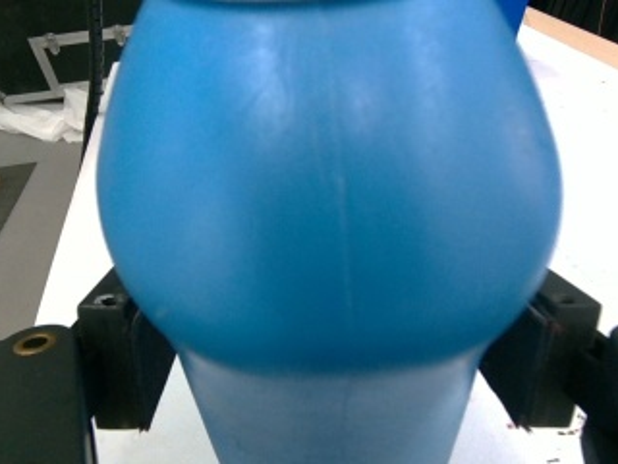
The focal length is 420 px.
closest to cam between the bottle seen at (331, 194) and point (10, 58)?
bottle seen at (331, 194)
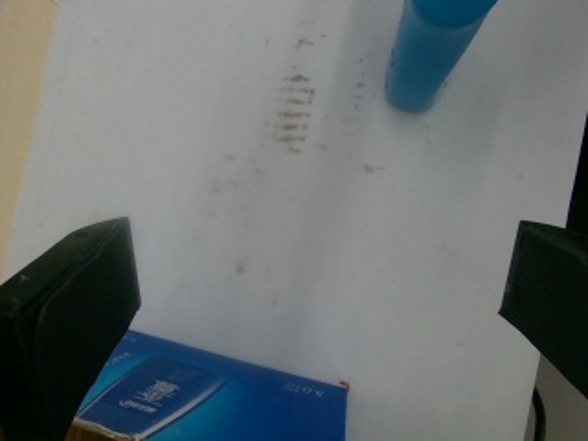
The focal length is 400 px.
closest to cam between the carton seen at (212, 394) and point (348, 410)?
carton seen at (212, 394)
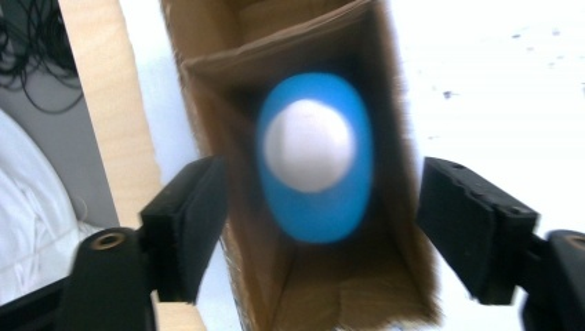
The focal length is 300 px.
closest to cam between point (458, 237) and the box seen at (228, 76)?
point (458, 237)
